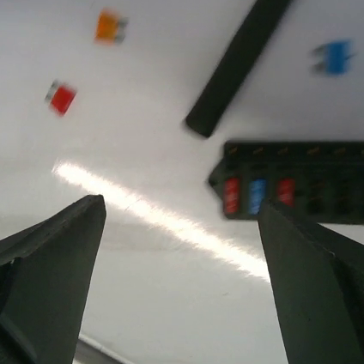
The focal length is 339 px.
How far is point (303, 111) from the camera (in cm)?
21.1
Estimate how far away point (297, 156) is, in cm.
20.1
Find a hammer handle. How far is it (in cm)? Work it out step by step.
Position in the image: (250, 44)
Edges: (236, 31), (264, 49)
Size in pixels = √((264 − 236)² + (49 − 31)²) = 33 px
Physical size ≈ 1.9 cm
Distance from the camera = focal length × physical size ÷ size in pixels = 339 × 1.9 ÷ 33 = 19.5 cm
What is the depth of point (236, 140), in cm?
22.4
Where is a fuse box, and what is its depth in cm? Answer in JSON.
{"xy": [301, 179], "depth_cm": 19.5}
